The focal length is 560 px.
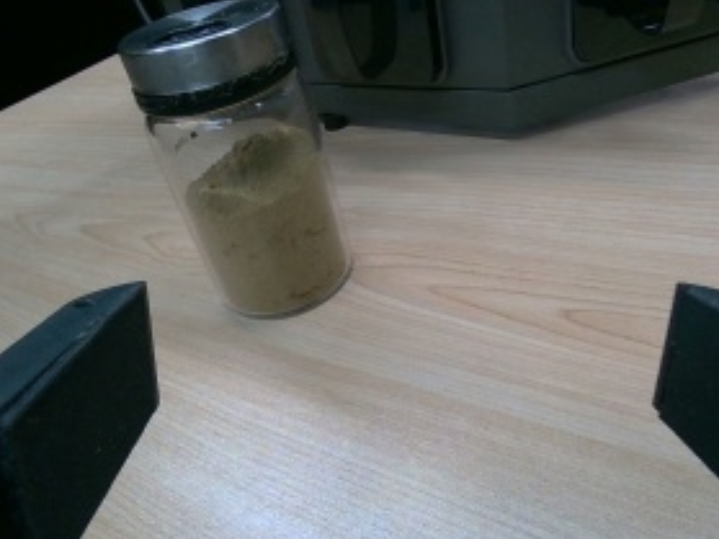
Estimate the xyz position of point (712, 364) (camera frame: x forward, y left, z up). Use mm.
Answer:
(81, -51, -14)

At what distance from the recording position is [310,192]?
0.187 meters

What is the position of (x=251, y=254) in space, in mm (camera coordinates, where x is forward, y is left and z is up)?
(190, 37, 5)

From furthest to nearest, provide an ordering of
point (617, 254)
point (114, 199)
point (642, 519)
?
1. point (114, 199)
2. point (617, 254)
3. point (642, 519)

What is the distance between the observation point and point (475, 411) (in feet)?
0.513

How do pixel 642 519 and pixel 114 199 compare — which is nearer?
pixel 642 519

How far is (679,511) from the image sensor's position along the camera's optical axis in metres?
0.124

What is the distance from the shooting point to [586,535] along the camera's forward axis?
124 mm

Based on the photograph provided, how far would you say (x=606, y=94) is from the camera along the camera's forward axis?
26.5 centimetres

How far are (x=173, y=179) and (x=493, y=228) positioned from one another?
122 millimetres

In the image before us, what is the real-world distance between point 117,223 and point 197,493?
7.53 inches

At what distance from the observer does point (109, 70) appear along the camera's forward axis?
612 millimetres

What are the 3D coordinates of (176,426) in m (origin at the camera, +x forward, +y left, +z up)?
(0.176, 0.058, -0.049)

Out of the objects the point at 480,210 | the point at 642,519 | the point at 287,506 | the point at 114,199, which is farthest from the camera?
the point at 114,199

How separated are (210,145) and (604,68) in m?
0.188

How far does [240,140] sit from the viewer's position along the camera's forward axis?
168 millimetres

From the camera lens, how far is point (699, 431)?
0.277ft

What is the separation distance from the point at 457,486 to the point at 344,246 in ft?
0.327

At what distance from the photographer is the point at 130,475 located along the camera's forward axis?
0.164 meters

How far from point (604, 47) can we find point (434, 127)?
95 mm

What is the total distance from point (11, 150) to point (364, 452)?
438 mm

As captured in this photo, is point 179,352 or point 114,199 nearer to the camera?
point 179,352
